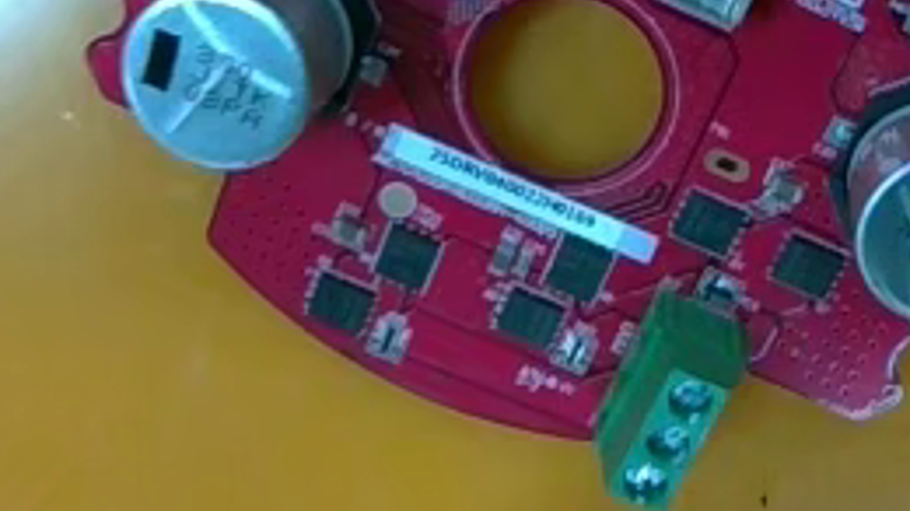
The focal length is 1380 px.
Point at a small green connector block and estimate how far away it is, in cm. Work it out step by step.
Position in the image: (680, 369)
Edges: (619, 495), (713, 307)
Size in the image = sqrt((713 - 619)^2 + (495 - 307)^2) = 210 px
True size ≈ 2.0 cm
Distance from the camera = focal length * true size / size in the image = 1380 * 2.0 / 210 = 13.1 cm
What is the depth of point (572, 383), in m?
0.138
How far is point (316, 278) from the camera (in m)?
0.136
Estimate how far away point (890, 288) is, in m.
0.114
